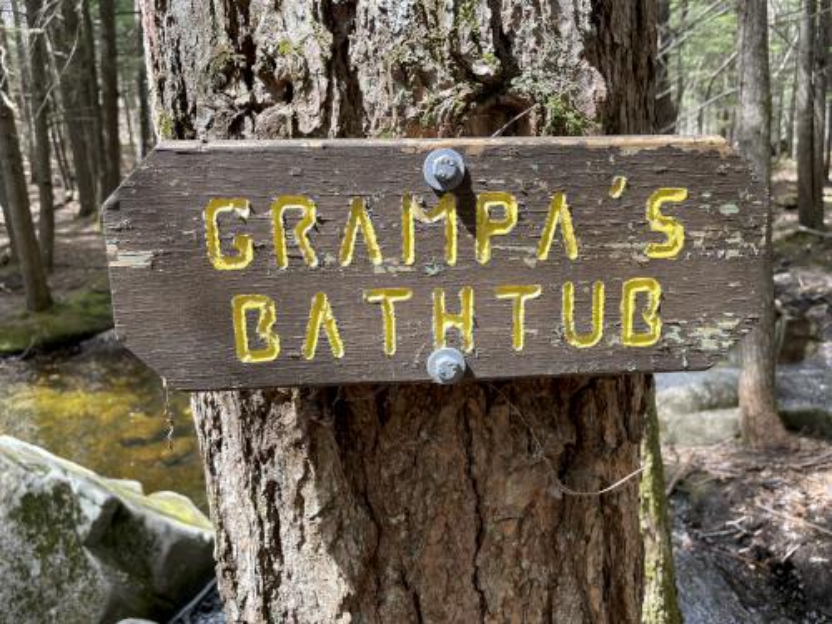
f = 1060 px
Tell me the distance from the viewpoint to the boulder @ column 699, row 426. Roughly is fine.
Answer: 195 in
